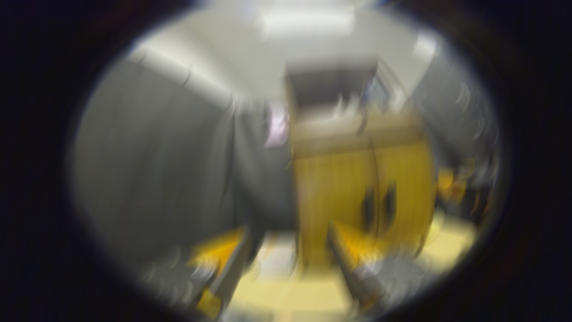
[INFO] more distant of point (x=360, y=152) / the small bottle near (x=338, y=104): small bottle near (x=338, y=104)
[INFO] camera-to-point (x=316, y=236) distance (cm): 36.9
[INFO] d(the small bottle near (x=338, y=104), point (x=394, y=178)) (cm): 48.4
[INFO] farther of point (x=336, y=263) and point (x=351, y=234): point (x=351, y=234)
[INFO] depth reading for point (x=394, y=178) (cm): 34.4
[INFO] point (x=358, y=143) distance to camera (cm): 37.6
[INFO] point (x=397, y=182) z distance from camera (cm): 33.9
